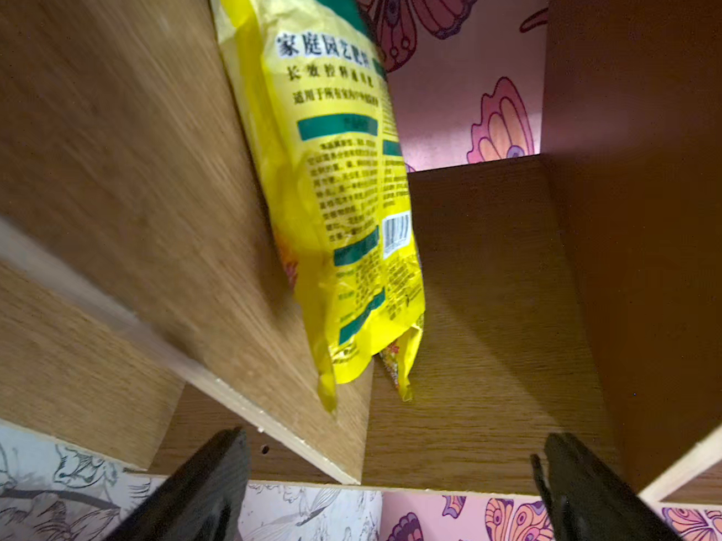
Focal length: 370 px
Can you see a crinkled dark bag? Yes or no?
No.

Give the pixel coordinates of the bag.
(x=333, y=175)

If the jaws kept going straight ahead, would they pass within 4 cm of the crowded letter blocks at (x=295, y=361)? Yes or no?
Not visible.

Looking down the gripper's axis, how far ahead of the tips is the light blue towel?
Not in the image.

